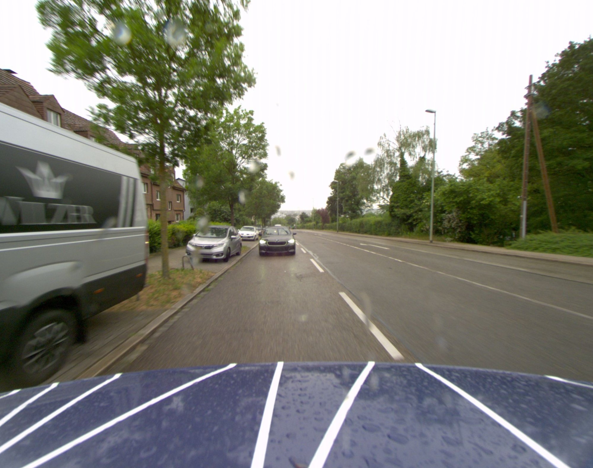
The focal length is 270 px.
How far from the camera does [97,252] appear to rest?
3.21 meters

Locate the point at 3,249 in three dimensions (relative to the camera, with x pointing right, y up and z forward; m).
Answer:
(-2.41, -0.13, 2.08)

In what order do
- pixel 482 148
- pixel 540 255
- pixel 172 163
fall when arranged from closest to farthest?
pixel 172 163, pixel 540 255, pixel 482 148

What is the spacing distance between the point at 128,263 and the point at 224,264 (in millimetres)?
7412

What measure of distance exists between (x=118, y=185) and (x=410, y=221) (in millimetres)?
29270

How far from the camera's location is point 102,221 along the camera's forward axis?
3.30 meters

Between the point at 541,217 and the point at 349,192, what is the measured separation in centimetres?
2901

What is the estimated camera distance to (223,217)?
114 feet

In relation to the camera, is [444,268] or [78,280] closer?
[78,280]

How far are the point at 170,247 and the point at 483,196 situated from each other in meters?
20.9

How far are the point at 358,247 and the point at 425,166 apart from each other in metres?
16.1

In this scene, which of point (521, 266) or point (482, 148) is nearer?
point (521, 266)

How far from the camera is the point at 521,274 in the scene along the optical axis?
9184mm

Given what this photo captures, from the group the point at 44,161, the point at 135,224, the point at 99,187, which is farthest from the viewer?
the point at 135,224

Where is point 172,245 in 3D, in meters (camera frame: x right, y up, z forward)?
(-7.26, -0.64, 15.30)

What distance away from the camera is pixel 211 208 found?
1370 inches

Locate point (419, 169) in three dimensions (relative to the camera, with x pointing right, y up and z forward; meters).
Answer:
(12.66, 6.78, 28.71)

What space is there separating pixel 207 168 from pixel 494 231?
2077 cm

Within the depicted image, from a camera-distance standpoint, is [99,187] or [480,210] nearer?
[99,187]

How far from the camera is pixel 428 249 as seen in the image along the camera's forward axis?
18585 mm

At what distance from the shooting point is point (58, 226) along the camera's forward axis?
2616mm

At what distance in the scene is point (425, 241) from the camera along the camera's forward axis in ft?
83.0

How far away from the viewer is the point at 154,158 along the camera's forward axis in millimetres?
6032
